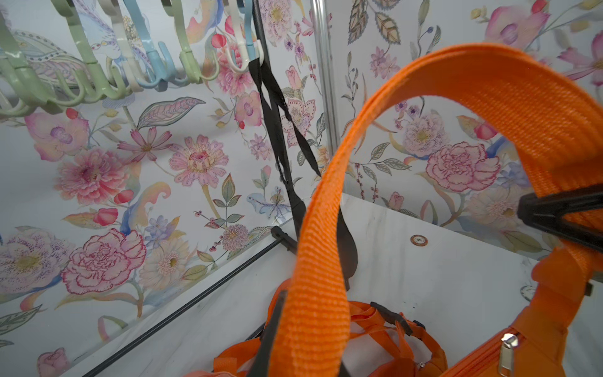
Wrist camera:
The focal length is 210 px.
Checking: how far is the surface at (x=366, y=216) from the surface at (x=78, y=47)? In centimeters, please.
70.9
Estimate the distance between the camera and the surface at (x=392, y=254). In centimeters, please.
54.6
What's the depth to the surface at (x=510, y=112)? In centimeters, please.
11.5
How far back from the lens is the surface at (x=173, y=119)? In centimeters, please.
52.0
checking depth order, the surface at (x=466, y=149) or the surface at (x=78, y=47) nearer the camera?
surface at (x=78, y=47)
